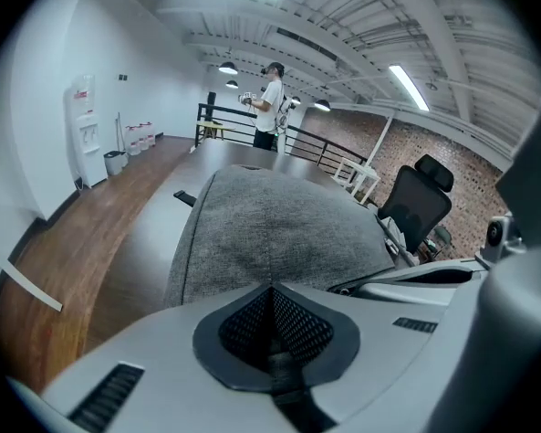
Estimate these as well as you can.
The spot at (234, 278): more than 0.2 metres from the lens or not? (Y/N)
N.

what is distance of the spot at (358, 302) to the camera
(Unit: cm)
6.1 centimetres.

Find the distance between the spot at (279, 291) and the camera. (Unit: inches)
3.4 inches.

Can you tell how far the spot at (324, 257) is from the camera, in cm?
11.9 centimetres.

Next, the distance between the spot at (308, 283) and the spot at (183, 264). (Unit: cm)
10.8 centimetres.

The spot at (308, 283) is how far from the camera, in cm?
10.9 centimetres.

